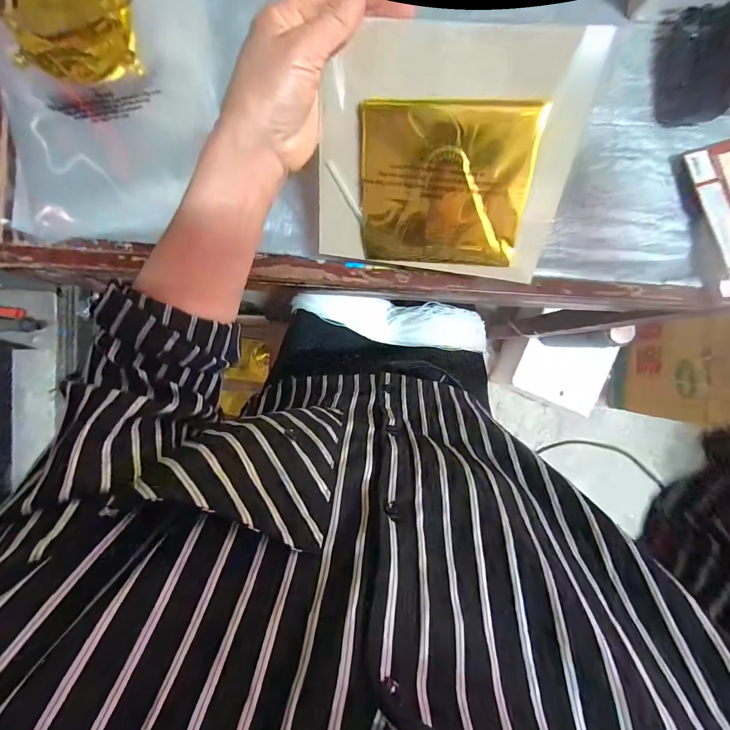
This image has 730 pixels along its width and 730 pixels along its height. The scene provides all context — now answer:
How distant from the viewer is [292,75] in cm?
22.3

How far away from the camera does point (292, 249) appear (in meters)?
0.373

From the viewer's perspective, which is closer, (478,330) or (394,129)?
(394,129)

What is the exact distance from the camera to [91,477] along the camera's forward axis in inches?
7.91

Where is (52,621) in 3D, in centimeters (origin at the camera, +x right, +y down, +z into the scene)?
(-13.6, 11.1, 14.8)

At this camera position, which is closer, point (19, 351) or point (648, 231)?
point (648, 231)

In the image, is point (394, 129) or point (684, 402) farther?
point (684, 402)

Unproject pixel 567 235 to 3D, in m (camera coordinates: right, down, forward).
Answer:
(0.222, -0.143, 0.384)

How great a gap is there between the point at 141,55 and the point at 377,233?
0.340 m

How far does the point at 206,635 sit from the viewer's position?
0.153 metres

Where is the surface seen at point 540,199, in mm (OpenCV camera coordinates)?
(137, -129, 272)

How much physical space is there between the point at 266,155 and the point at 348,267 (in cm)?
14.8

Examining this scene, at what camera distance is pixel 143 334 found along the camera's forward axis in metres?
0.245

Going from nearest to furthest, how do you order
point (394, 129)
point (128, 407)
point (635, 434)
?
point (128, 407)
point (394, 129)
point (635, 434)

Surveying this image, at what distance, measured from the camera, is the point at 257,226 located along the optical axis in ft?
0.905

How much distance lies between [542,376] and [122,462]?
0.965m

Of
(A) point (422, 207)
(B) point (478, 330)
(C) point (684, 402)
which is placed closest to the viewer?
(A) point (422, 207)

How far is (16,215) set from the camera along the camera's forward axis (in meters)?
0.360

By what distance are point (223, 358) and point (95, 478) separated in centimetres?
12.7

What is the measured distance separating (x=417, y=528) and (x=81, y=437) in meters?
0.211

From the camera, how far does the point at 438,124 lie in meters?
0.257

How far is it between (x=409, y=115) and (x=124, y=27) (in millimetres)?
354

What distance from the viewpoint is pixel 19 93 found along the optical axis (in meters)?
0.355
